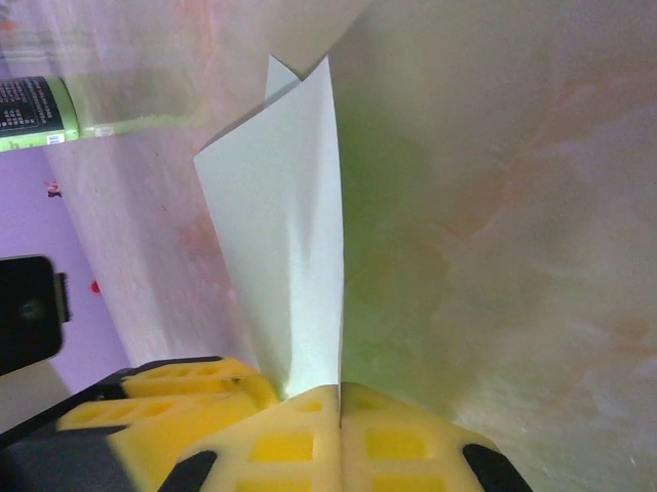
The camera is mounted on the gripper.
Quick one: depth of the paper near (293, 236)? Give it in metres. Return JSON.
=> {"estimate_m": 0.116}
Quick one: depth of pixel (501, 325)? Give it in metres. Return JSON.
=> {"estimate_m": 0.072}
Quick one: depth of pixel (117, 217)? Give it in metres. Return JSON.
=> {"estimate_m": 0.314}
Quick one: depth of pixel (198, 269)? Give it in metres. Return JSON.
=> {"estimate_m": 0.197}
